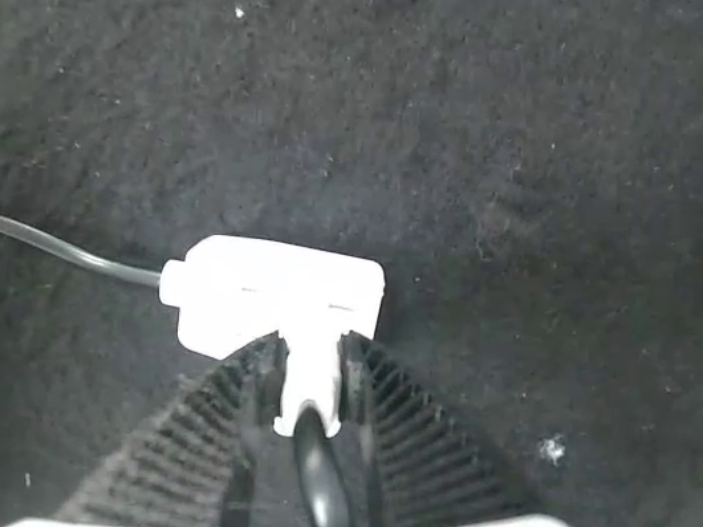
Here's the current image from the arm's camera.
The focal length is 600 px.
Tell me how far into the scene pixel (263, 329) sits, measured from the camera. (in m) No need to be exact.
Approximately 0.15 m.
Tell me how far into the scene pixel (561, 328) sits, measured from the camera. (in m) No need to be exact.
Approximately 0.16 m.
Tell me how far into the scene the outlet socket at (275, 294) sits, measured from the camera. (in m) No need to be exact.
Approximately 0.14 m.
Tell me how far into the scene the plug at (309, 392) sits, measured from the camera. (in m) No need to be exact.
Approximately 0.12 m.
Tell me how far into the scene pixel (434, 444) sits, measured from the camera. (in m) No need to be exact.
Approximately 0.10 m.
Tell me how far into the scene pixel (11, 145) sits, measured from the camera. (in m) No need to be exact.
Approximately 0.16 m.
